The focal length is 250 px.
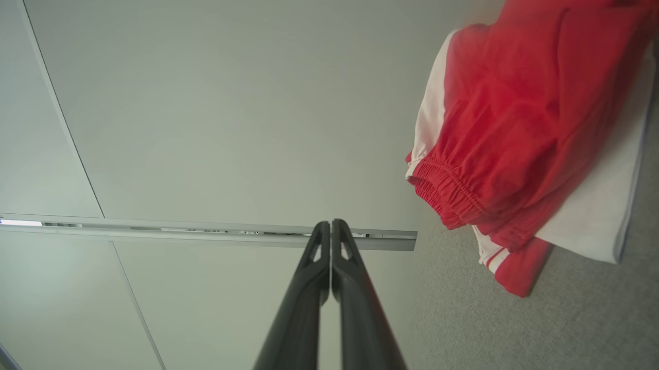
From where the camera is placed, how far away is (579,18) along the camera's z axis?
0.120 meters

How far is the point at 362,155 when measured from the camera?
687 mm

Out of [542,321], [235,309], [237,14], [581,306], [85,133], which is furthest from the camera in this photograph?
[235,309]

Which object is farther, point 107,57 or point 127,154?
point 127,154

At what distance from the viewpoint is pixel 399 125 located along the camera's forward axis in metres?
0.651

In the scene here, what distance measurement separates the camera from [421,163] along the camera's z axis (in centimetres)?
23.9

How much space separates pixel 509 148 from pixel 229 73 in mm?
653

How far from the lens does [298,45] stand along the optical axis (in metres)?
0.590

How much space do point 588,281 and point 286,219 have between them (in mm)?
693

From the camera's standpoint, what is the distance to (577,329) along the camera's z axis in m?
0.140

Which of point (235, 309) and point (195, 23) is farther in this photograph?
point (235, 309)

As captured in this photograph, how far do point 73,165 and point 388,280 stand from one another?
1.013m

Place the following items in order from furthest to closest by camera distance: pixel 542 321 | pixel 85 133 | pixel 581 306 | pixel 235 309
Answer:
pixel 235 309 > pixel 85 133 > pixel 542 321 > pixel 581 306

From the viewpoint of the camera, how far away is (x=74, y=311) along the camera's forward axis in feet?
3.165

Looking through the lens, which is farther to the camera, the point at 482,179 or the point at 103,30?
the point at 103,30

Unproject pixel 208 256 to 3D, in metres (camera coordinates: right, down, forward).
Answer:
(-0.396, 0.170, 0.832)

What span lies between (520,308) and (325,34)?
637 mm

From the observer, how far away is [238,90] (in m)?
0.633

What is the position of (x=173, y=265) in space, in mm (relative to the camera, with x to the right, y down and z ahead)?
(-526, 205, 852)

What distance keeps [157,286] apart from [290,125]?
2.469 ft

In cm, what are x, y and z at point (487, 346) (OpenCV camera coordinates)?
(13.4, 12.0, 20.9)

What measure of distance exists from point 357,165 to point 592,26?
0.584 meters

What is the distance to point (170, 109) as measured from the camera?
653mm
